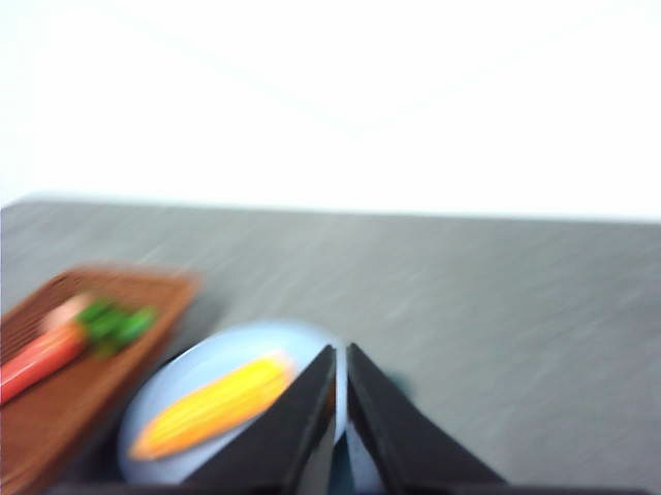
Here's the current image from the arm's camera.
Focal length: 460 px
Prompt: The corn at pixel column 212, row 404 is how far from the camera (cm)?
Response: Around 40.7 centimeters

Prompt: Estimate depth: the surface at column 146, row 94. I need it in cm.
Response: Around 78.3 centimeters

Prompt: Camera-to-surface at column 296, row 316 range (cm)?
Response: Around 57.5 centimeters

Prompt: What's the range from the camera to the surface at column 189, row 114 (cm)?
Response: Around 78.5 centimeters

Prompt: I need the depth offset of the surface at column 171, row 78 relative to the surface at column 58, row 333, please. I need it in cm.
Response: Around 26.3 centimeters

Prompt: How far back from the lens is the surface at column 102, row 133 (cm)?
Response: Around 84.0 centimeters

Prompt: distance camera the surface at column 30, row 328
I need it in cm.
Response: Around 52.2 centimeters

